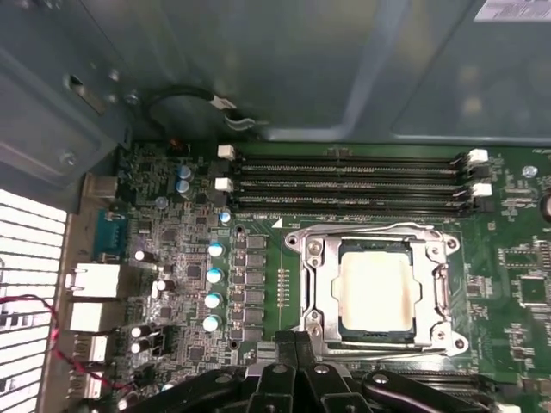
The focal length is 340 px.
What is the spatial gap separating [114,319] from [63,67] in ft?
0.421

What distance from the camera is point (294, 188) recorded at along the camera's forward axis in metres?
0.210

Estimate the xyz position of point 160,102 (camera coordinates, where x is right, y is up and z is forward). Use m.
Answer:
(-0.058, 0.055, 0.173)

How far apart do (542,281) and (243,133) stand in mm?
197

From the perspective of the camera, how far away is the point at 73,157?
149mm

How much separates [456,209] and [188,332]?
17.2cm

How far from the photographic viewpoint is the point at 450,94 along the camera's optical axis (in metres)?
0.164

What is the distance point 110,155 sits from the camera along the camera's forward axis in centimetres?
21.2

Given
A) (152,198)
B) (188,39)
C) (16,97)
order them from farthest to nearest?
1. (152,198)
2. (188,39)
3. (16,97)

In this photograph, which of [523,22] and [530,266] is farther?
[530,266]

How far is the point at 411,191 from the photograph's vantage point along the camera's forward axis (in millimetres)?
206

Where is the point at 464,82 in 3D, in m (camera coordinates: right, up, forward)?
(0.087, 0.058, 0.153)

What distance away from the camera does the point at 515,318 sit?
0.628 ft

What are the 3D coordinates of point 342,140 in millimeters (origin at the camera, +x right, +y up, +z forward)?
(43, 44, 217)

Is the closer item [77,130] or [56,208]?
[77,130]

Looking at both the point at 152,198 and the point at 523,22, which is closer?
the point at 523,22

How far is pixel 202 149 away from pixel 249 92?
6.2 cm

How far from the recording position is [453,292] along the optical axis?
19.5 cm

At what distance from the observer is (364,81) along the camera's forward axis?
15.7 cm

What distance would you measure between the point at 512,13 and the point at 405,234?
0.386 ft

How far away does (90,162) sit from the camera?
0.164 meters

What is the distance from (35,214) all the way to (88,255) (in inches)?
1.75

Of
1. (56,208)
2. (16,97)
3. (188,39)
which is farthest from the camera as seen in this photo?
(56,208)
